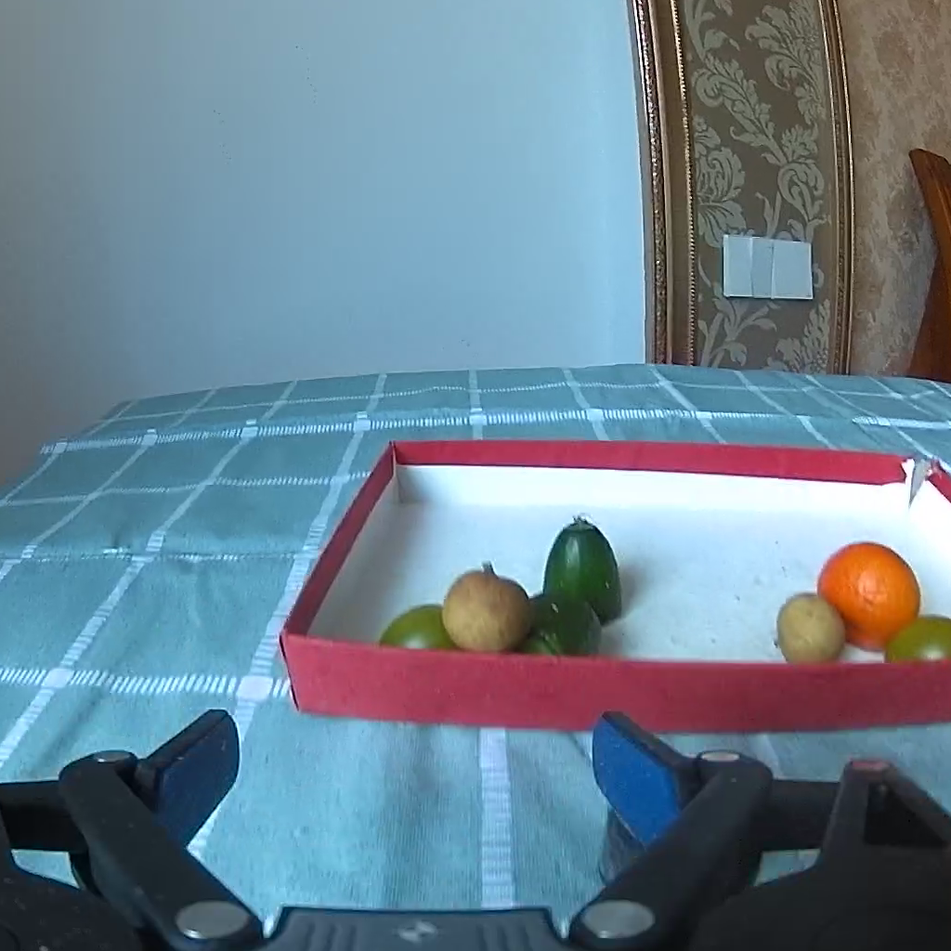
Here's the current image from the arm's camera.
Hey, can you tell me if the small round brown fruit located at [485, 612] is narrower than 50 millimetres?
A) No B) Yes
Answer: B
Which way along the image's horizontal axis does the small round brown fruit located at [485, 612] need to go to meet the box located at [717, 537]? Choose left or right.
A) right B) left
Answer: A
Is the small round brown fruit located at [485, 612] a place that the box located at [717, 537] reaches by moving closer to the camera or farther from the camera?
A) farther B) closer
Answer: B
